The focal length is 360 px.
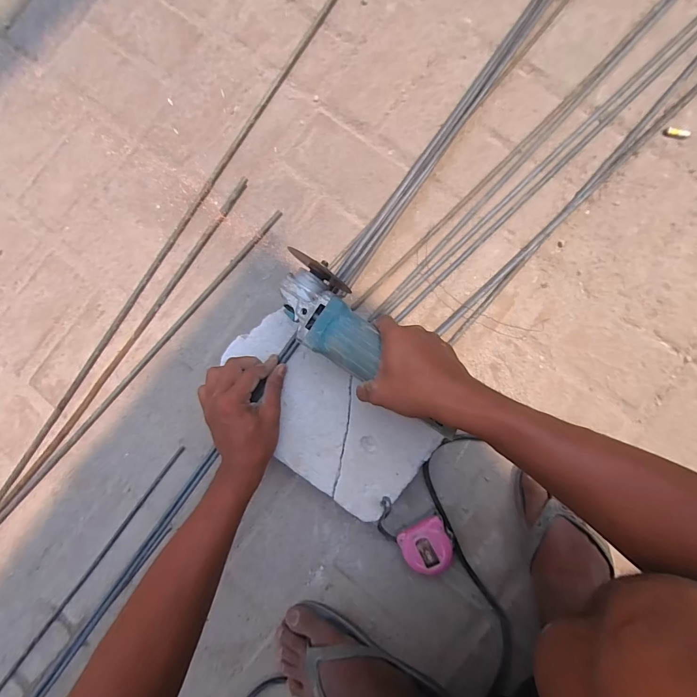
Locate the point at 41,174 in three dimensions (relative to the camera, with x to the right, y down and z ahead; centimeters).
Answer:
(-49.8, -28.2, 58.7)

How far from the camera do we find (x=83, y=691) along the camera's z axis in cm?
26.0

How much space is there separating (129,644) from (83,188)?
625mm

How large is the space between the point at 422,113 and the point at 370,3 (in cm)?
21.2

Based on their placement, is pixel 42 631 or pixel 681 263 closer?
pixel 681 263

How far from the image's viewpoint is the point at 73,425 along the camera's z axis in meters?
0.558

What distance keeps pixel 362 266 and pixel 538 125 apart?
1.077 ft

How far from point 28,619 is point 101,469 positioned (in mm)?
260

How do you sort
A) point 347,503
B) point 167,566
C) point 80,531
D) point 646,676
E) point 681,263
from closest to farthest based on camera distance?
point 646,676, point 167,566, point 347,503, point 681,263, point 80,531

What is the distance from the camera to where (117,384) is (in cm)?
55.5

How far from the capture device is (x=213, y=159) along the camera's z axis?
0.560 m

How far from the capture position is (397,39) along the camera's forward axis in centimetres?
56.2

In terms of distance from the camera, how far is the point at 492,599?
1.593 ft

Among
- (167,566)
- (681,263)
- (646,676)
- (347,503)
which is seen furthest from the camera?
(681,263)

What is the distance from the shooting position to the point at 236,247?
54.8cm

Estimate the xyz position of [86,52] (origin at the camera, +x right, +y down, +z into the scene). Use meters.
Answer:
(-0.442, -0.500, 0.612)

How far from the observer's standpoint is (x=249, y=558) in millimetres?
529

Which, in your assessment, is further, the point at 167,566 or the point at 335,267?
the point at 335,267

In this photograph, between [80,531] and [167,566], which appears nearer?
[167,566]

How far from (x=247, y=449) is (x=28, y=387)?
1.426 ft

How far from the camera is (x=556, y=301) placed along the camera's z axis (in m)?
0.504

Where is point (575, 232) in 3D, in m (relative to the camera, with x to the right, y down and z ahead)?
(0.321, -0.164, 0.512)

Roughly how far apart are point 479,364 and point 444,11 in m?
0.543
